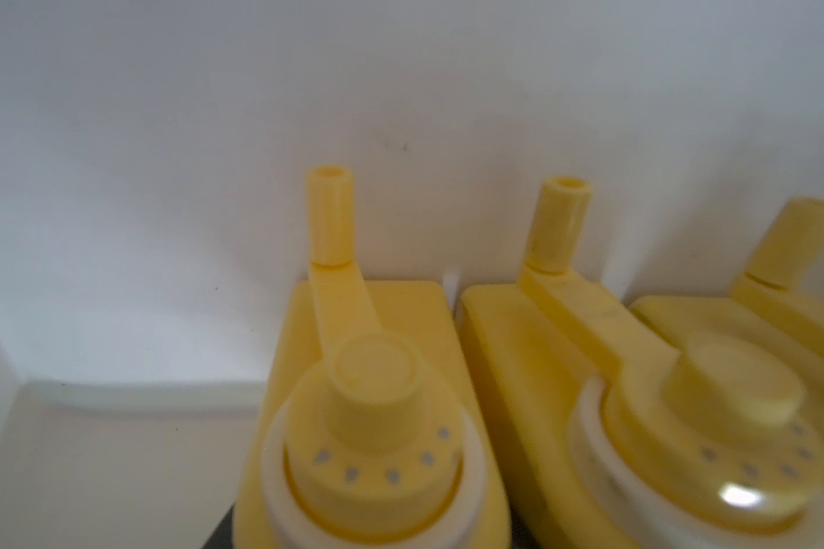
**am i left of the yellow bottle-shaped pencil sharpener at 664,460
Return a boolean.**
true

